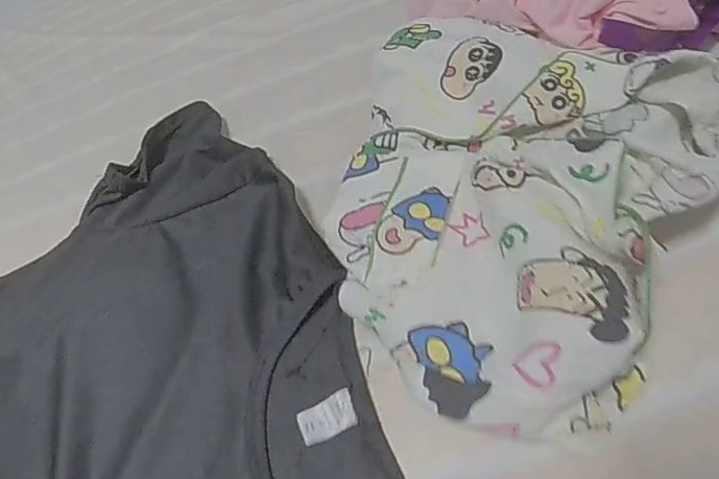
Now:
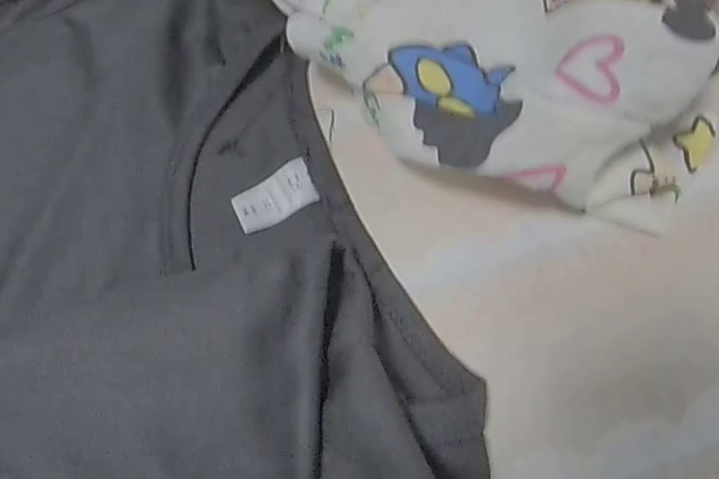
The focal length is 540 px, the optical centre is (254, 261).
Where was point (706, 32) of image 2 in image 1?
[622, 334]
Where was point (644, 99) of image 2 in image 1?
[573, 384]
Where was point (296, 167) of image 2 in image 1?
[343, 395]
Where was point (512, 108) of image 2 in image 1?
[485, 385]
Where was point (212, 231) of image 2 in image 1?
[282, 439]
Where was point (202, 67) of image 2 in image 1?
[274, 298]
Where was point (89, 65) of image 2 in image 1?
[183, 282]
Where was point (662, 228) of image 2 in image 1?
[595, 452]
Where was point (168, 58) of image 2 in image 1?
[247, 290]
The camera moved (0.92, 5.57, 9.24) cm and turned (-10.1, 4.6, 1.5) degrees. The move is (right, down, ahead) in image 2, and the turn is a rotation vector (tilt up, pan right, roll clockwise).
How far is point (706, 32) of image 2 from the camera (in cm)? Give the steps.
Match in image 1: (622, 334)
Lens distortion: too large to triangulate
Estimated depth ≈ 11.9 cm
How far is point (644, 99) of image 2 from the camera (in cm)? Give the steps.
Match in image 1: (573, 384)
Lens distortion: too large to triangulate
Estimated depth ≈ 12.9 cm
